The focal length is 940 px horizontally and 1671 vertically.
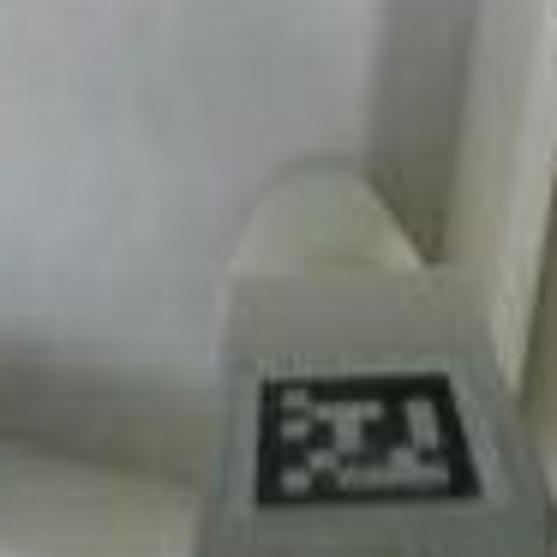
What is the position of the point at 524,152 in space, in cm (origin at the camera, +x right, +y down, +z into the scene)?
(3.5, -1.0, 13.3)

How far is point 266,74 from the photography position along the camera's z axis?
0.151m

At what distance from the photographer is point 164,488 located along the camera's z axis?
15.3 centimetres

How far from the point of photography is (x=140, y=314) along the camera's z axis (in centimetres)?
15.3

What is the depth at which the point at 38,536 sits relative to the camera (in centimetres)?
13.3

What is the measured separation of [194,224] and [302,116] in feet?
0.065

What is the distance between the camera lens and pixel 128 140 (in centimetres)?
14.9

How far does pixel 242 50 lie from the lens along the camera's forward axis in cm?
15.0

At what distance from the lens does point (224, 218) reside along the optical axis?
15.3 centimetres

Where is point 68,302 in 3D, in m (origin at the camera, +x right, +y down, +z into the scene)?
(-0.033, 0.002, 0.151)

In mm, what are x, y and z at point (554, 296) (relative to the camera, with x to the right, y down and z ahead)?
(41, 2, 140)

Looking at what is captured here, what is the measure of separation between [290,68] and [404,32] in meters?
0.019

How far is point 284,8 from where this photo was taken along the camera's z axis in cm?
15.0

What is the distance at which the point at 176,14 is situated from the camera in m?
0.147
